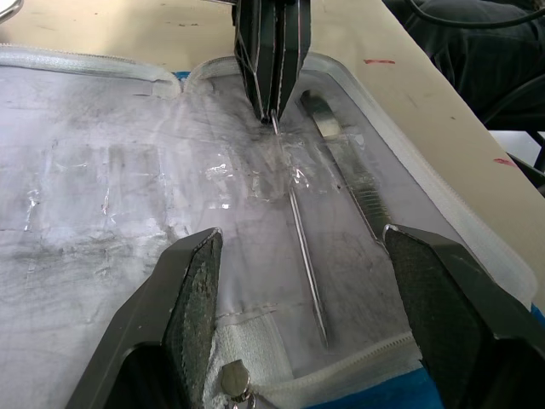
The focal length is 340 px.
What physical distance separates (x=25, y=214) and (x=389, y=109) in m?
0.155

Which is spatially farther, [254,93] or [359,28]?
[359,28]

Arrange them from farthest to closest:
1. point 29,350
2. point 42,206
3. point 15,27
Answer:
1. point 15,27
2. point 42,206
3. point 29,350

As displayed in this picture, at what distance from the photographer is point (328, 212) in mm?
112

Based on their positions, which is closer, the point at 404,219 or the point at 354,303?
the point at 354,303

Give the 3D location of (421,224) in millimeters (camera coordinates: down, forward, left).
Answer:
(7, 114, -50)

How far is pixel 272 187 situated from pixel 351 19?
195mm

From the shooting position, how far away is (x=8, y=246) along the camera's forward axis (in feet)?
0.301

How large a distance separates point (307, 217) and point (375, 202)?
0.085ft

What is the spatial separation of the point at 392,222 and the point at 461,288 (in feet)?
0.167

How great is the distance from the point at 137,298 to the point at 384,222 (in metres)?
0.080

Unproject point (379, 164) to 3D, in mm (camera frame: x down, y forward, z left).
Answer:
(-16, 133, -42)

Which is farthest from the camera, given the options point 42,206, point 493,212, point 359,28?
point 359,28

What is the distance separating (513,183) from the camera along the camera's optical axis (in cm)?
13.3

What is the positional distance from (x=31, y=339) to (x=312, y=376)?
6.6 cm

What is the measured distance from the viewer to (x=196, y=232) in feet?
0.337

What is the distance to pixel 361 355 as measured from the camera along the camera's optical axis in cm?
8.2

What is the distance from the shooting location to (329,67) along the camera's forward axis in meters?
0.185

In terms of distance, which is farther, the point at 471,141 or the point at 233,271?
the point at 471,141

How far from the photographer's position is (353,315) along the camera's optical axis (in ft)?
0.295

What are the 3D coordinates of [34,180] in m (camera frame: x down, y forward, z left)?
(-0.008, 0.107, 0.078)

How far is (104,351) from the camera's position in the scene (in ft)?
0.187

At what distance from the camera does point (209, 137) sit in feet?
0.432
